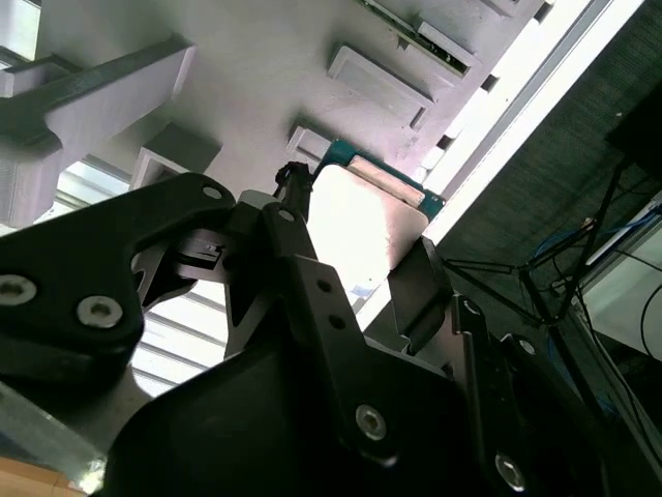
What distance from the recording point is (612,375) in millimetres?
1015

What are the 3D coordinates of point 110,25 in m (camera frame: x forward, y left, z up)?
(0.212, 0.115, 0.115)

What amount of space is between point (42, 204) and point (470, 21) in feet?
0.66

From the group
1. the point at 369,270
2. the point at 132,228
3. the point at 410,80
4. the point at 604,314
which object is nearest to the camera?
the point at 132,228

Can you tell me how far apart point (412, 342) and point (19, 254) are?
0.11 meters

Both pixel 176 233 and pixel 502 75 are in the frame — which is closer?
pixel 176 233

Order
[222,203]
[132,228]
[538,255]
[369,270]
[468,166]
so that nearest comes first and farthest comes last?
[132,228], [222,203], [369,270], [468,166], [538,255]

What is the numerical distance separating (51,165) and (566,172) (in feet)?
4.09

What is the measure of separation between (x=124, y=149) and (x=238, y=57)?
0.314 feet

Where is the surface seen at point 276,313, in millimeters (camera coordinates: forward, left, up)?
(92, 12, -15)

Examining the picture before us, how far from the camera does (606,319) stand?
4.065 ft

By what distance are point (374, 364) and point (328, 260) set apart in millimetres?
79

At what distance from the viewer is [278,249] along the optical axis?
0.10 meters

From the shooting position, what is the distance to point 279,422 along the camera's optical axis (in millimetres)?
67

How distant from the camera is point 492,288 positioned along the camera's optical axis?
1.32 metres

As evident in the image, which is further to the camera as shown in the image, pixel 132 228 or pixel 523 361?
pixel 523 361

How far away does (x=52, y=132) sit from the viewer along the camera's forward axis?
0.373 feet

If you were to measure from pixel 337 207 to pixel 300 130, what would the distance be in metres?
0.10

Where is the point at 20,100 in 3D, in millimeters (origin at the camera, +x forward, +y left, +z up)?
(115, 88, 41)

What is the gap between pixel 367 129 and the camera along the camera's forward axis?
23.5 centimetres

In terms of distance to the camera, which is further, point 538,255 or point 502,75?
point 538,255

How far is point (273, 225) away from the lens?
0.346ft

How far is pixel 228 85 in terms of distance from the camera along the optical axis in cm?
22.5
